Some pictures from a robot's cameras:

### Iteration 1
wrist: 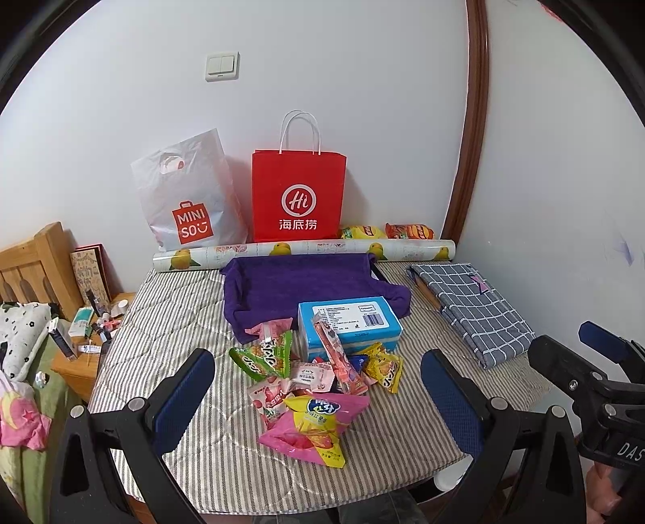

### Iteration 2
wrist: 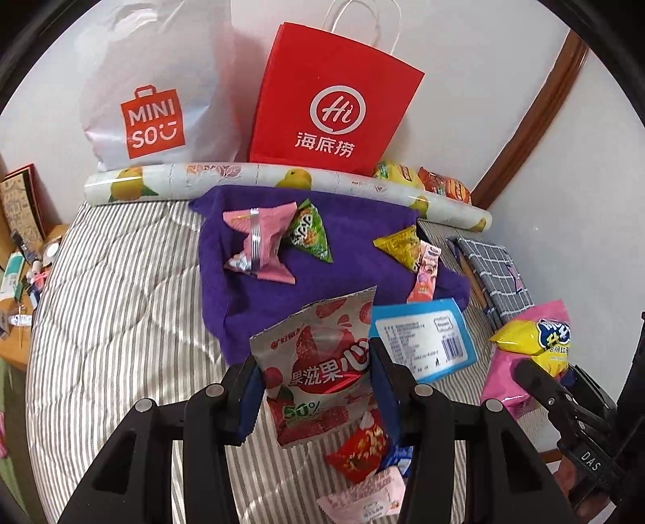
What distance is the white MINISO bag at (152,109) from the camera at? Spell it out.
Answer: two hundred seven millimetres
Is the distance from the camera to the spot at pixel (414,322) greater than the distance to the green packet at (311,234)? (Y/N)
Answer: N
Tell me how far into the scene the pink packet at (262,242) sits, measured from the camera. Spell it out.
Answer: two hundred thirty-nine millimetres
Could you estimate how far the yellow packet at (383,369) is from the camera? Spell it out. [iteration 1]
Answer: three hundred forty millimetres
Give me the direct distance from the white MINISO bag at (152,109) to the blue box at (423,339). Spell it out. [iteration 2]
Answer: four hundred twenty-three millimetres
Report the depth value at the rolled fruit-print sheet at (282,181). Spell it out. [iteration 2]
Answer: three hundred thirty-three millimetres
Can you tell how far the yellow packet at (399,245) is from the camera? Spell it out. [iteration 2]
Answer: three hundred fifty-two millimetres
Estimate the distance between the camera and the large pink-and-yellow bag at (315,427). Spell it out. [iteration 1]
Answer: two hundred thirty-six millimetres
